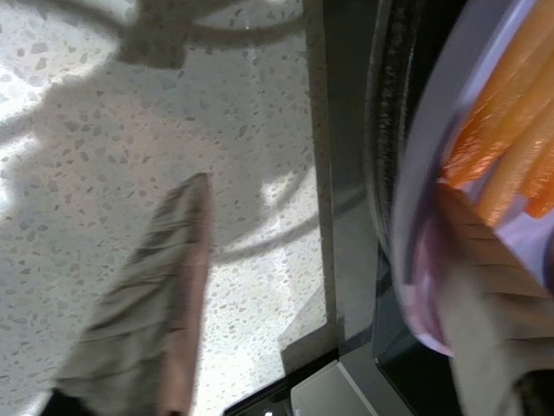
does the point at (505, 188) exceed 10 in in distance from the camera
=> no
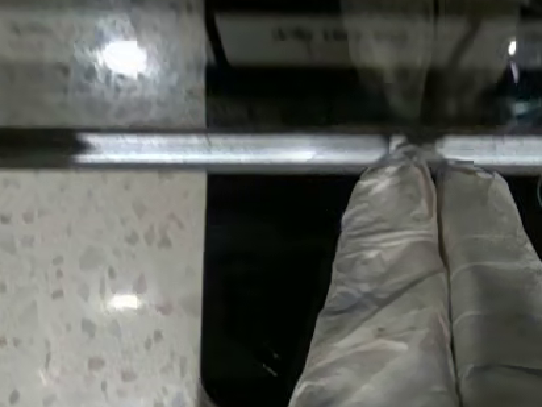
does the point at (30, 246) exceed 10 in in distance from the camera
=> no
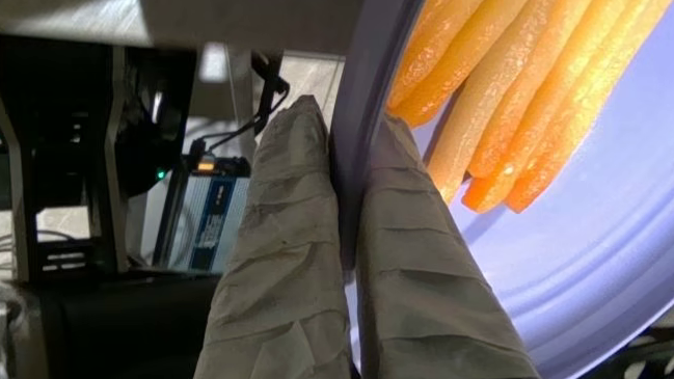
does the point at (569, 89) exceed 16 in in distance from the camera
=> no
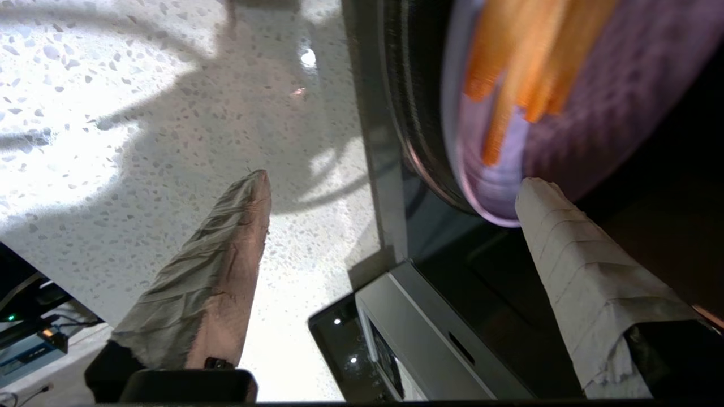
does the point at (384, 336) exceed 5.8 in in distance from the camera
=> yes
